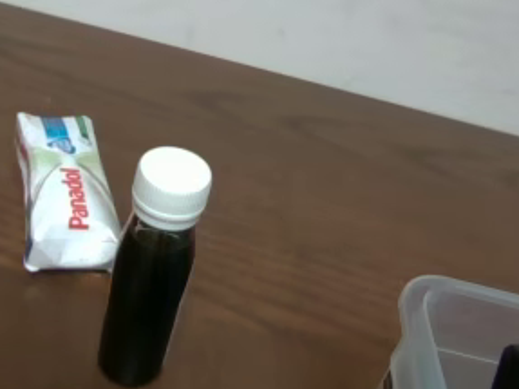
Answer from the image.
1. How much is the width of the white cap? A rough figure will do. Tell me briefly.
Around 29 millimetres, I'd say.
